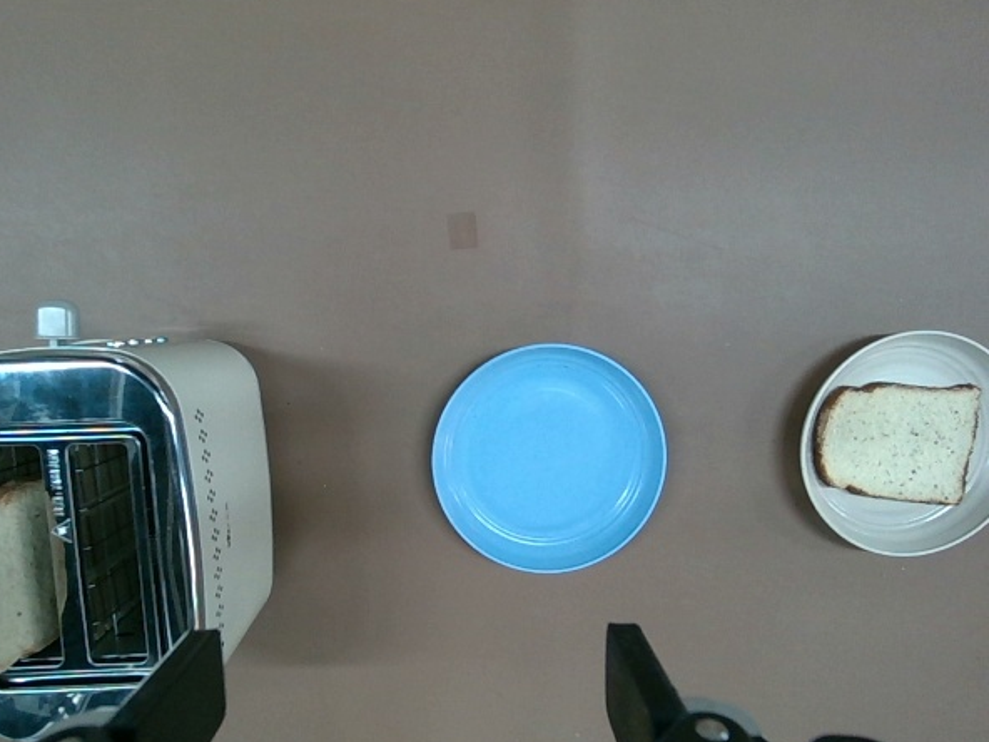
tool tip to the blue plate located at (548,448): 0.406 metres
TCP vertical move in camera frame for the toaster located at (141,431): up
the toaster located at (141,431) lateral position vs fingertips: left: 0.177 metres
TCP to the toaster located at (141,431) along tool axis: 0.216 metres
